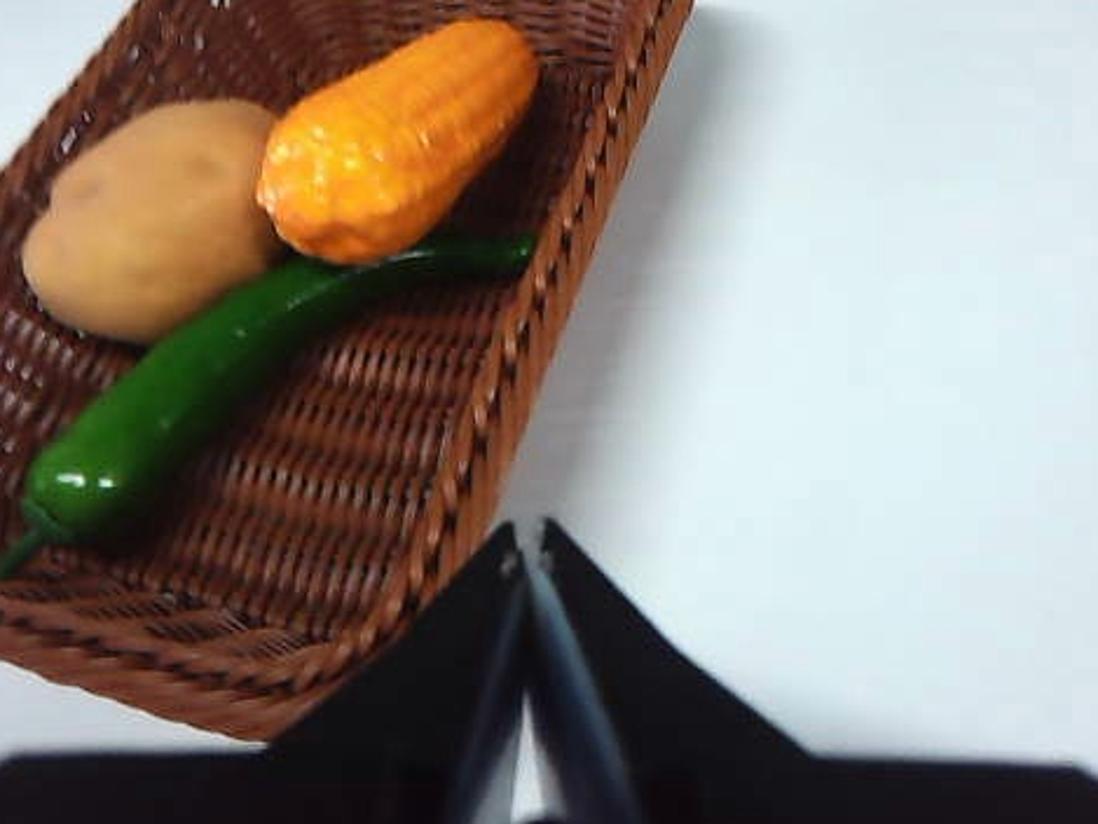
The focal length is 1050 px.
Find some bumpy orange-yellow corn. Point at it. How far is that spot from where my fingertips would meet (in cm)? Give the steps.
Where the fingertips would meet: pixel (537, 599), depth ≈ 12.3 cm
Bumpy orange-yellow corn: pixel (399, 139), depth ≈ 28.6 cm
Ahead = object depth − fingertip depth = 28.6 − 12.3 = 16.3 cm
Right of the fingertips ≈ -3.6 cm
Down from the fingertips ≈ -8.6 cm
Distance = √(ahead² + right² + down²) = √(16.3² + (-3.6)² + (-8.6)²) = 18.8 cm
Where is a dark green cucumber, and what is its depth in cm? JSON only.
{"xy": [209, 375], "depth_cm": 29.2}
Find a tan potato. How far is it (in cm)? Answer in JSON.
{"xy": [153, 214], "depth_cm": 29.8}
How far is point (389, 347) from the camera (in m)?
0.33
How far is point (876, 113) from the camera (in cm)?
37.2
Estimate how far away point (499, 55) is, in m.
0.34
